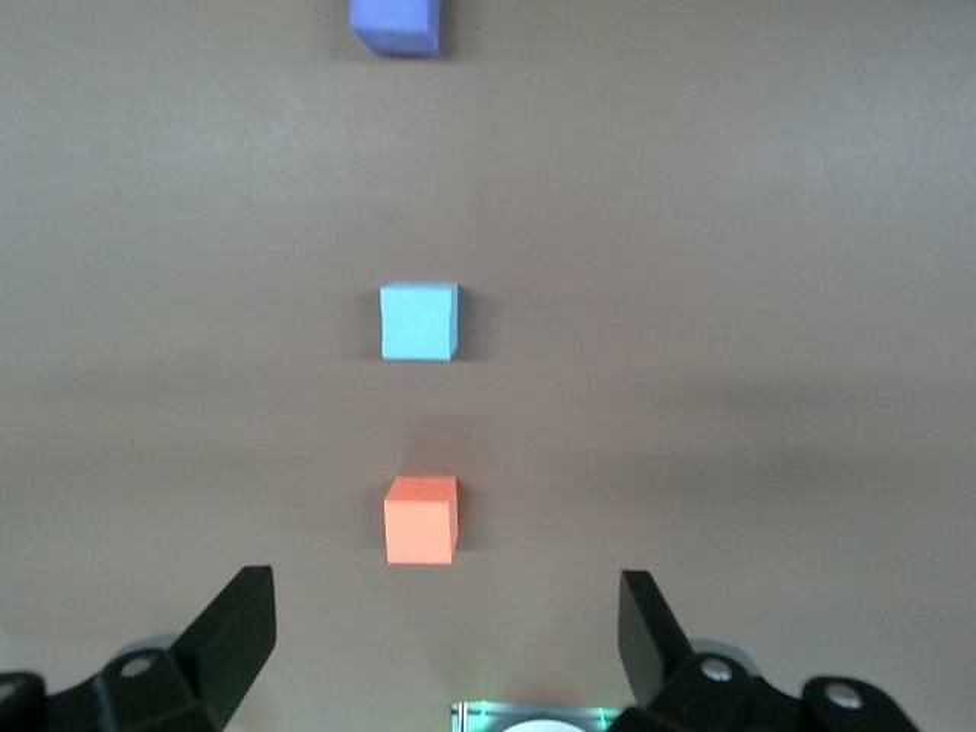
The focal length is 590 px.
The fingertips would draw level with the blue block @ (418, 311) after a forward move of 34.0 centimetres.
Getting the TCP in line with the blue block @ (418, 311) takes 4.7 centimetres to the left and 6.8 centimetres up.
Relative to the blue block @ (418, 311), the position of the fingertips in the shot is lower.
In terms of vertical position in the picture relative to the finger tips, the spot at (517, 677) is further down.
